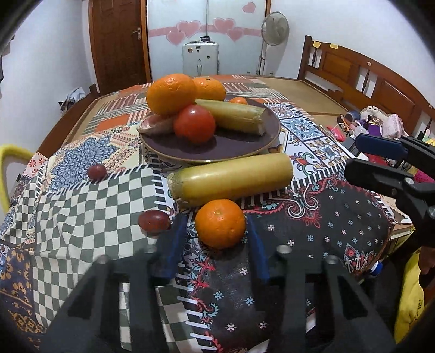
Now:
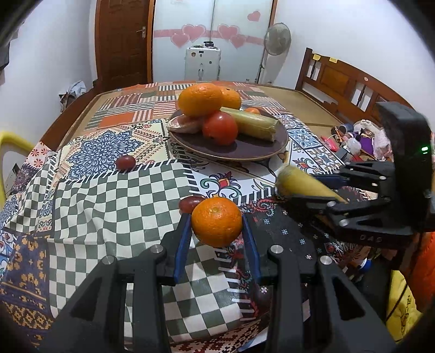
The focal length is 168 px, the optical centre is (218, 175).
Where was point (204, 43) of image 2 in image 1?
[201, 38]
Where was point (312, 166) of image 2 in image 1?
[312, 162]
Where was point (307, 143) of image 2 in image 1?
[306, 134]
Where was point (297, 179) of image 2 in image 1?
moved
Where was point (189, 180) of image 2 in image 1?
[157, 189]
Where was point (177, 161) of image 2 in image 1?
[147, 166]
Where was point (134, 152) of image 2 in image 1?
[108, 159]
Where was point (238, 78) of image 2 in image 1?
[239, 71]
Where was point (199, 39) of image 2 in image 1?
[195, 35]
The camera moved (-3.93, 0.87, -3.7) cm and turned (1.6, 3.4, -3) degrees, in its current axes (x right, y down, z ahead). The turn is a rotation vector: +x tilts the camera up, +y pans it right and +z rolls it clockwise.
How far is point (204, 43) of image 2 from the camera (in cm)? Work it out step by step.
Match in image 1: (201, 38)
Lens distortion: too large to triangulate
Depth ≈ 140.1 cm
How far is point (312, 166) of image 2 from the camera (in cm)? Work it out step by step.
Match in image 1: (312, 162)
Lens distortion: too large to triangulate
Depth ≈ 24.2 cm
